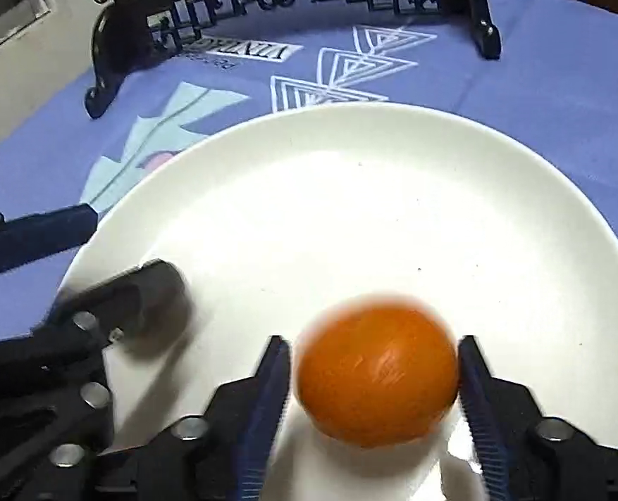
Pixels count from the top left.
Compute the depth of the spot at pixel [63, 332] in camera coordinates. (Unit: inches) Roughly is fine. Around 4 in
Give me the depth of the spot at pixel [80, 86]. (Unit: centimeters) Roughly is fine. Around 44 cm
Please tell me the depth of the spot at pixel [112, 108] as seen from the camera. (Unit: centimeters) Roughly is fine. Around 38 cm
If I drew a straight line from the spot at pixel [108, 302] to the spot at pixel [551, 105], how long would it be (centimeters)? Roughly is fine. Around 29 cm
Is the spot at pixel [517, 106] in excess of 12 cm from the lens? Yes
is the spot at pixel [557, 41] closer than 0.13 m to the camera No
